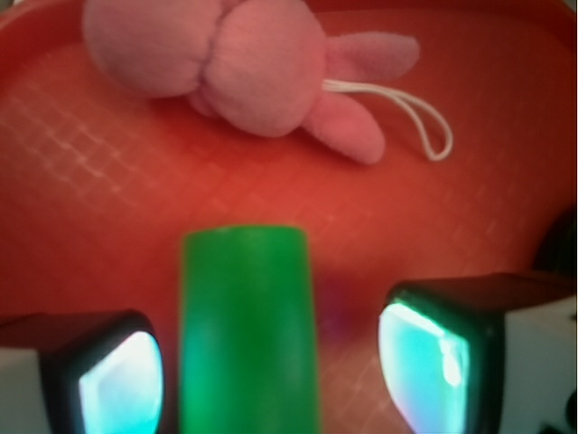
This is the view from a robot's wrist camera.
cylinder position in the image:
(248, 325)
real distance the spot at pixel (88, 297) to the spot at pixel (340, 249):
7.1 centimeters.
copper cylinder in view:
NO.
